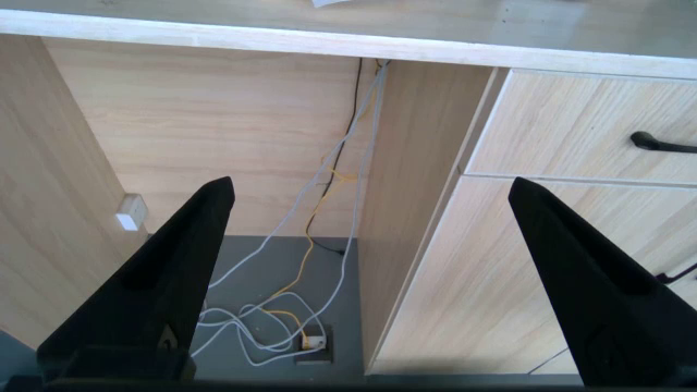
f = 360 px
1. the depth at pixel [266, 231]?
(a) 1798 millimetres
(b) 1241 millimetres
b
2. how far apart pixel [266, 231] and pixel [245, 369]
(a) 434 millimetres
(b) 271 millimetres
a
3. camera-to-pixel [467, 268] minus camera-to-pixel [290, 35]?
(a) 173 millimetres
(b) 271 millimetres
(c) 111 millimetres
b
4. depth of pixel [261, 257]
(a) 1206 millimetres
(b) 2474 millimetres
a
5. Camera distance of pixel [631, 127]?
(a) 500 millimetres
(b) 352 millimetres
b
6. how far behind pixel [489, 43], depth-wise, is pixel [245, 369]?
(a) 719 millimetres
(b) 1382 millimetres
a
7. Distance from pixel [290, 35] to pixel [631, 127]?
(a) 158 millimetres
(b) 695 millimetres
(c) 331 millimetres
c
